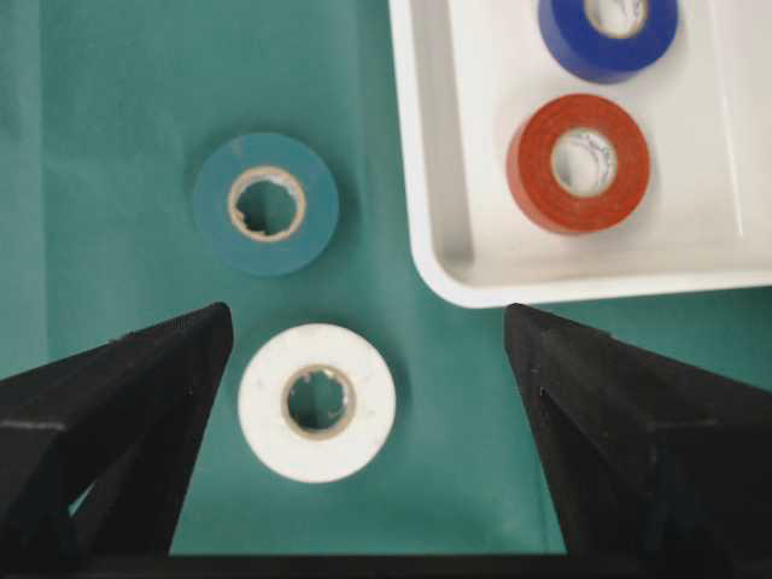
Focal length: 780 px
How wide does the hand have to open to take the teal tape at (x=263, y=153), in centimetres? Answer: 6.8 cm
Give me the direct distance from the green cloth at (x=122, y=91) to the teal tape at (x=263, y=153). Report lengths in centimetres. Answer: 7.7 cm
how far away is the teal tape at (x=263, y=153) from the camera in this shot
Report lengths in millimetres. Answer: 381 mm
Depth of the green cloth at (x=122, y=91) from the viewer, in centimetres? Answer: 38.5 cm
